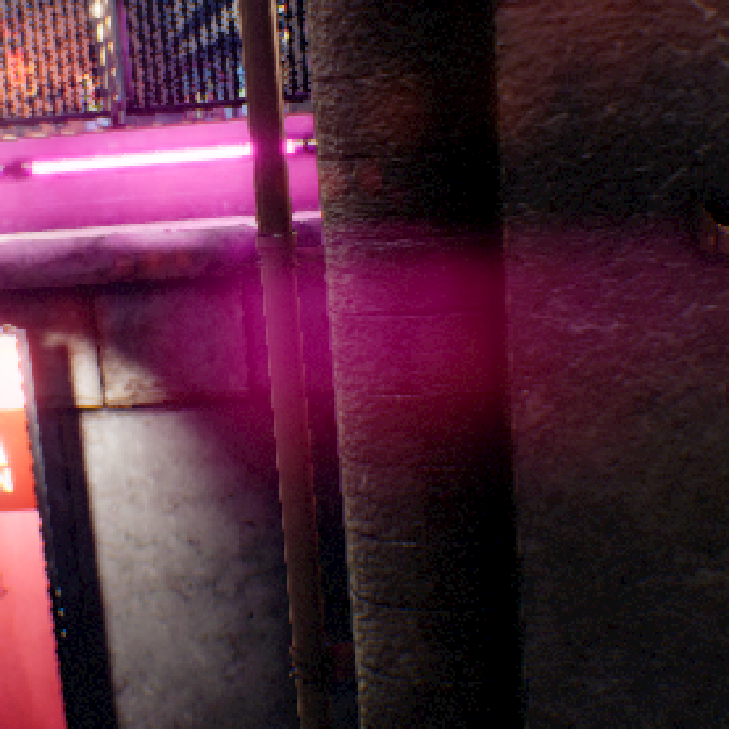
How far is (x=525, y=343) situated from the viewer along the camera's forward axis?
3991mm

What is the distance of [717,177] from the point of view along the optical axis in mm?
3818

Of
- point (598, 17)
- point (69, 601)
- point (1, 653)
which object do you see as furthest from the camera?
point (69, 601)

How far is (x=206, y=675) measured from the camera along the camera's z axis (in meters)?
7.60

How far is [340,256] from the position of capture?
4291 millimetres

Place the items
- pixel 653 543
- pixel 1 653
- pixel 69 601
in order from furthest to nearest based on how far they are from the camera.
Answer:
pixel 69 601
pixel 1 653
pixel 653 543

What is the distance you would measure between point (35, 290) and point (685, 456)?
185 inches

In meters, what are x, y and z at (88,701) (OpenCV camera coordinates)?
(-2.45, 2.88, 7.60)

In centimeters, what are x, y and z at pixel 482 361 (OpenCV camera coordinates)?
(56, -4, 441)

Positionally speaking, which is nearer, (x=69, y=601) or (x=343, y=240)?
(x=343, y=240)

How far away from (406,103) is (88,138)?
3.48 metres

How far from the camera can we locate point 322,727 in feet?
18.4

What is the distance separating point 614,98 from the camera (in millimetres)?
3677

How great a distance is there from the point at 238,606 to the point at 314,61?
4952 mm

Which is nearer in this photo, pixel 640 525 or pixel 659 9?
pixel 659 9

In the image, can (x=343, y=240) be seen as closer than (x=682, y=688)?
Yes

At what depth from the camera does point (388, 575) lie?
4.78 metres

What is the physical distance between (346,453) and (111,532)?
10.9 ft

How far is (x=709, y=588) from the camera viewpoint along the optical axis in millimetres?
4420

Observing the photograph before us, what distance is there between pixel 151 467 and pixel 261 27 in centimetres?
397

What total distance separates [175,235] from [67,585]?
3.24 meters

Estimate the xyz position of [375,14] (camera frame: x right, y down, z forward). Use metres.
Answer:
(0.05, -1.66, 3.85)

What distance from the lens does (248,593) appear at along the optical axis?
740 cm
